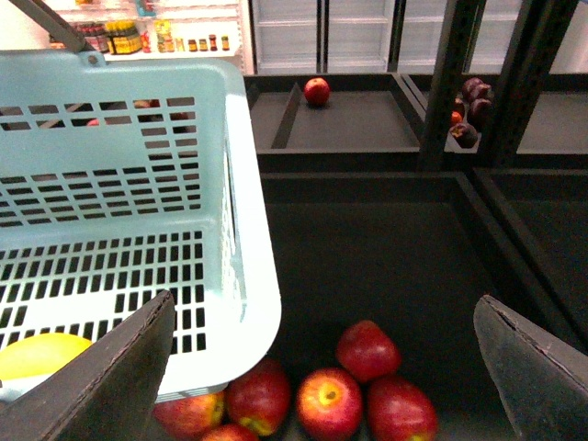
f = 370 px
Would the apples go between two walls 90 millimetres apart? -> yes
Depth estimate for the apples, please. No need to be exact. -> 441 millimetres
